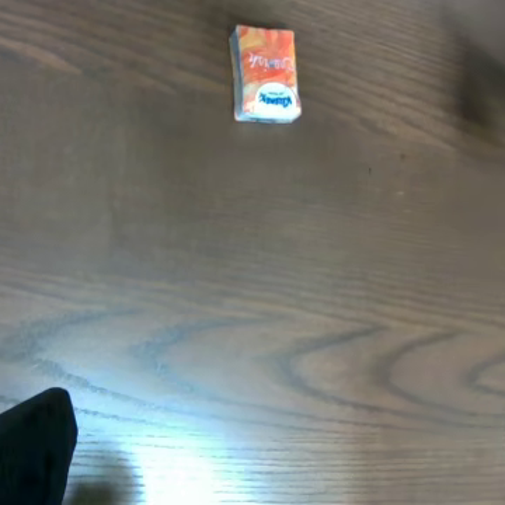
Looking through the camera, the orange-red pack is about 15 in away.
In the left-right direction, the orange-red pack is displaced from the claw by 1 in left.
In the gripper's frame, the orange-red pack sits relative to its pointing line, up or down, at 2 in up.
